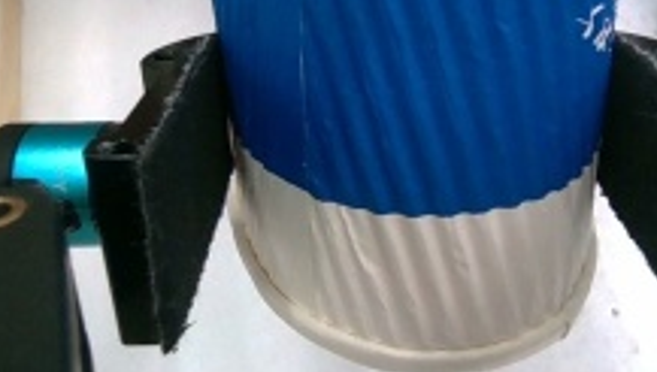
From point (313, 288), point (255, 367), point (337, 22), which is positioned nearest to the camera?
point (337, 22)

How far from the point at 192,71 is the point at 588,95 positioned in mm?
54

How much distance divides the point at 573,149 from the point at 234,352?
0.163 metres

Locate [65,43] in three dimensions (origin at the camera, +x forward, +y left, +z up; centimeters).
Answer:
(30.2, 12.1, 6.6)

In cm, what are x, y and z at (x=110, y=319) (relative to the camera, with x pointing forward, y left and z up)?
(23.3, 7.4, -4.5)

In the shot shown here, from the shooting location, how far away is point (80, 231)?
8.3cm

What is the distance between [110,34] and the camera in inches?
12.02

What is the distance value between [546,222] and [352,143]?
0.030 metres

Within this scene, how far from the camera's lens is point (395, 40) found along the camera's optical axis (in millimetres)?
76

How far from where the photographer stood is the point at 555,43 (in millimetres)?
79

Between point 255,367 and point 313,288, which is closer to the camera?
point 313,288

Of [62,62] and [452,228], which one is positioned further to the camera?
[62,62]

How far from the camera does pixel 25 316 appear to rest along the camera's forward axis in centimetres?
5.8

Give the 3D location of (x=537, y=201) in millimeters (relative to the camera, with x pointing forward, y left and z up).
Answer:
(89, -29, -2)

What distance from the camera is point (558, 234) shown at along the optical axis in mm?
94

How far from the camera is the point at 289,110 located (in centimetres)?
8.6

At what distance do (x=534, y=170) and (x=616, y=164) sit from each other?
21mm

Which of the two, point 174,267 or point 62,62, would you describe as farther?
point 62,62

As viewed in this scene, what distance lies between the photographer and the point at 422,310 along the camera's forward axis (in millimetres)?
93

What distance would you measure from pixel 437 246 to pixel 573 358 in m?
0.160

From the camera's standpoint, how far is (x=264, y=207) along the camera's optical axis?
98mm

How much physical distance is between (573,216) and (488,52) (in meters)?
0.032

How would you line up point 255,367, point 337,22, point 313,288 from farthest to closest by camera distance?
1. point 255,367
2. point 313,288
3. point 337,22
